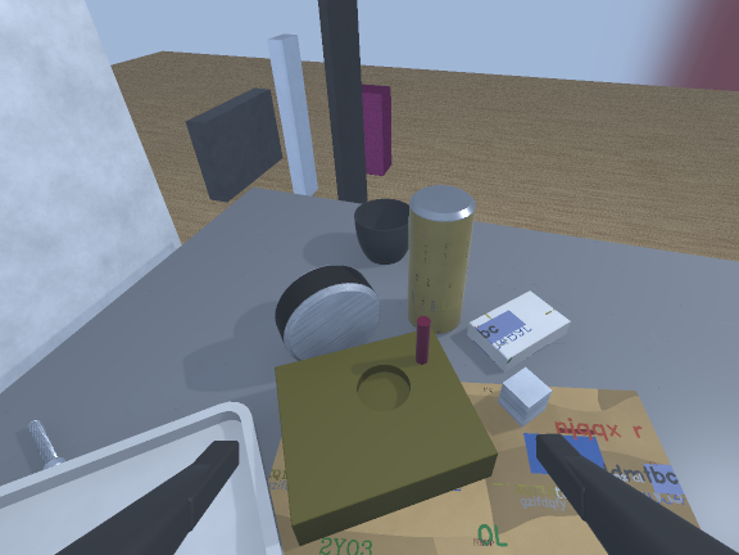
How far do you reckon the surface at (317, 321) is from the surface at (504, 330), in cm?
16.6

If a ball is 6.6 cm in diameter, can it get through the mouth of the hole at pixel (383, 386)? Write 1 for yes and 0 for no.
0

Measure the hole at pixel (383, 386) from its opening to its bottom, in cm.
0.9

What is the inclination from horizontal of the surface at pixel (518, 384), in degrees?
0

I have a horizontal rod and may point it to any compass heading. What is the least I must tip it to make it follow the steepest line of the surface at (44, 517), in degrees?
0

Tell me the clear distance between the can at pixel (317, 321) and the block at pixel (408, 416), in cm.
0.7

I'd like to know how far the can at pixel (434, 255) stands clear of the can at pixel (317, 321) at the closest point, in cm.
3.2

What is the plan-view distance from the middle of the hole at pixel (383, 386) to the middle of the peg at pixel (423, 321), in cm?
3.8

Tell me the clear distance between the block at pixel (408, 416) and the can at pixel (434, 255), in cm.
1.8

